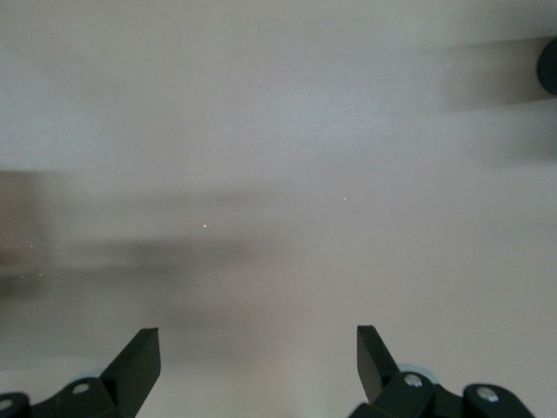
The estimated depth of the spot at (x=406, y=203) from the camera is 578 millimeters.
distance from the spot at (x=135, y=278) to the spot at (x=161, y=188) is roughly 172 millimeters
Seen from the camera, the spot at (x=249, y=340) lies at a depth of 624 millimeters.
The estimated depth of the spot at (x=161, y=188) from the camera is 574 millimeters.
Measured point to point, the spot at (x=249, y=340) and the spot at (x=57, y=25) are 618 millimeters apart.
Measured from the camera, the spot at (x=16, y=212) is 580 millimeters away.
The spot at (x=135, y=278) lies at roughly 603 millimeters from the camera.
